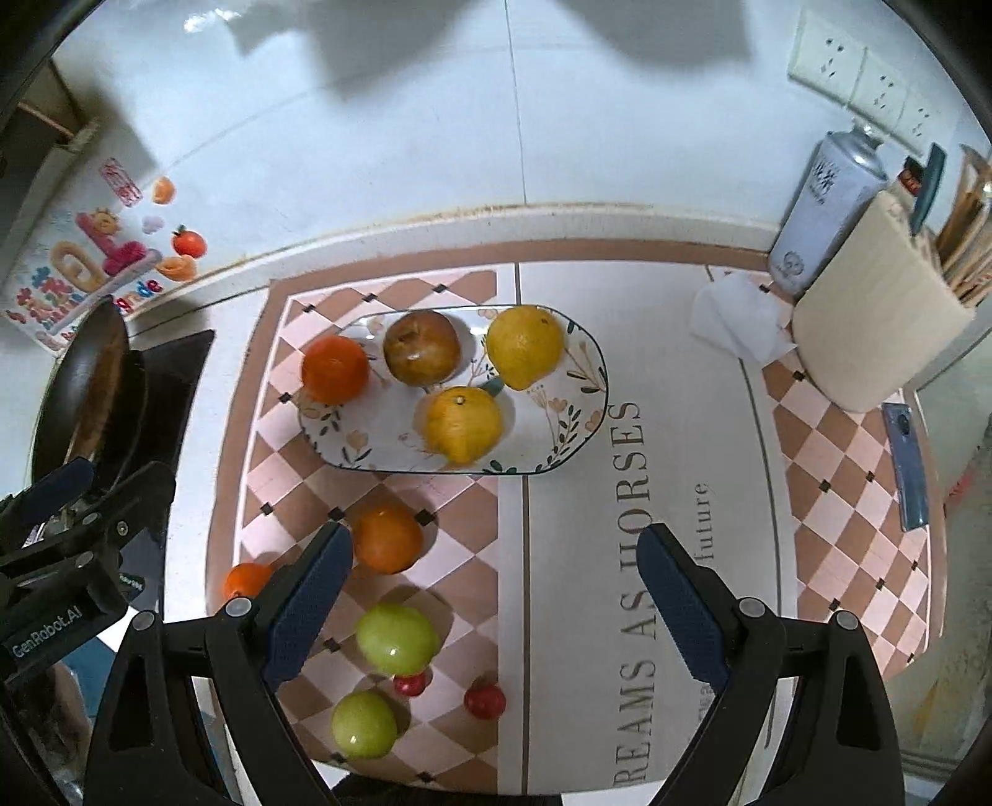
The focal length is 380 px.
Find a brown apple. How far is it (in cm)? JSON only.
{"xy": [421, 354], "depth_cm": 29.6}
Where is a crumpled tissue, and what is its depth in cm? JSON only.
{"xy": [737, 323], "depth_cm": 32.9}
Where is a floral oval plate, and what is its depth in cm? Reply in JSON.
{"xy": [583, 434], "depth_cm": 29.2}
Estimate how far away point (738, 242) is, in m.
0.376
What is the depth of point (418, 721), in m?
0.240
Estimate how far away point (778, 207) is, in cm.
31.7
